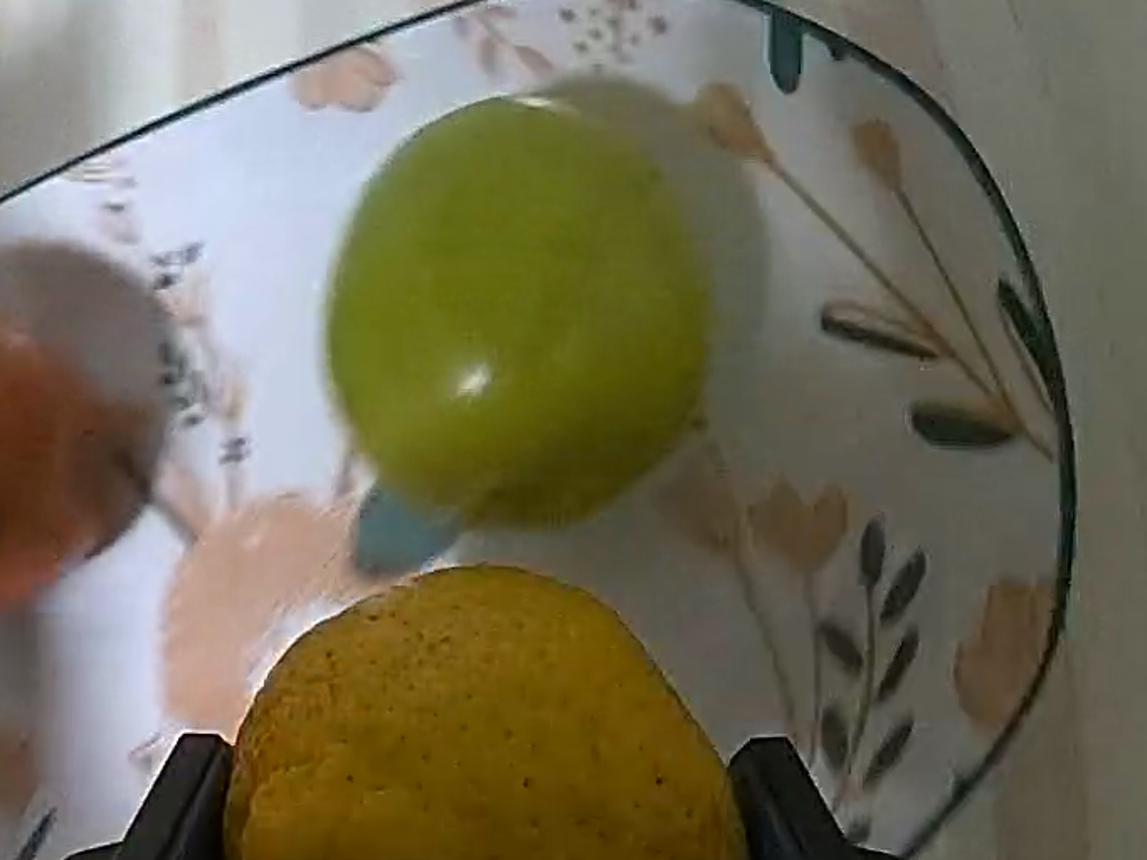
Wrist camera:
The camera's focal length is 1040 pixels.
In this photo, the way the oval patterned plate located at <846, 566> must go, left or right, to reach the green apple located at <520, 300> is left.
If the oval patterned plate located at <846, 566> were picked up and set down at the lemon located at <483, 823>, it would have traveled across the image to the left.
Sliding the green apple over to the lemon would move it in the image in this vertical direction: down.
